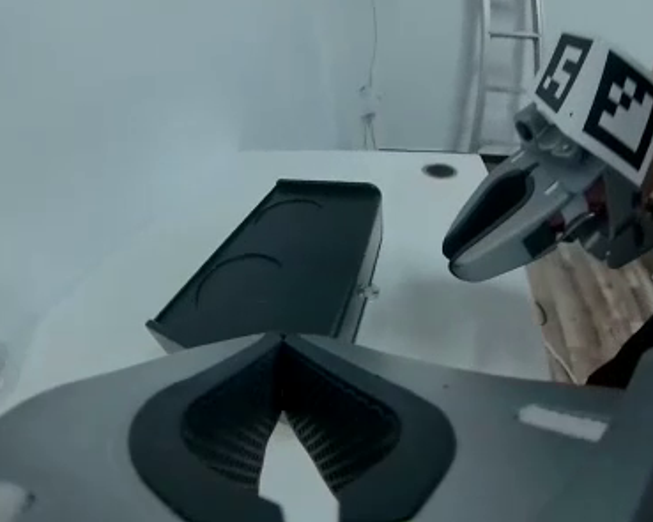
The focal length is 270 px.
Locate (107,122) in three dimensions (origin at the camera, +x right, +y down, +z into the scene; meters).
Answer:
(-0.348, -0.212, 0.299)

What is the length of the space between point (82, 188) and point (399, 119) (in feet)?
6.467

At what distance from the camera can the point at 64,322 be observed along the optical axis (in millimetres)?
261

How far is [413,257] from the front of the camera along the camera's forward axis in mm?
330

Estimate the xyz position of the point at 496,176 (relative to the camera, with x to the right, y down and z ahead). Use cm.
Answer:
(15.2, -6.8, 21.5)

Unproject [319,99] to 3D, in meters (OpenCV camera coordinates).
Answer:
(-0.012, -0.768, 1.138)

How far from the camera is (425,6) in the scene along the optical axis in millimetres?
1231

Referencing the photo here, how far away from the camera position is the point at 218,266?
9.43 inches

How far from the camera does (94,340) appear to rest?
0.248 meters

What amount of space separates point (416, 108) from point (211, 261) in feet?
6.469

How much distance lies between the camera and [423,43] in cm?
140.1

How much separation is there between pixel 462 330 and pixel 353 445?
20.8cm

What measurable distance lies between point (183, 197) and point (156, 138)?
5.39 inches

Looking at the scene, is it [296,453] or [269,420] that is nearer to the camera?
[269,420]

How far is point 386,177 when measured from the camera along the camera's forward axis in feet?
1.567

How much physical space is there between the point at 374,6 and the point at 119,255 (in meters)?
1.988

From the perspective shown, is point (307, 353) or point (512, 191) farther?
point (512, 191)

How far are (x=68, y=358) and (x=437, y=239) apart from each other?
0.483 meters

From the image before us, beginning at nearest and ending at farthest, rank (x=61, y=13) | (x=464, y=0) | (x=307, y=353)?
1. (x=307, y=353)
2. (x=61, y=13)
3. (x=464, y=0)

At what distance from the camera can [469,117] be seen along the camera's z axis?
5.521ft

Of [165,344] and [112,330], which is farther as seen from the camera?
[112,330]

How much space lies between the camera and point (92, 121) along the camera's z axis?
0.275m

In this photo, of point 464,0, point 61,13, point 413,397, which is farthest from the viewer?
point 464,0
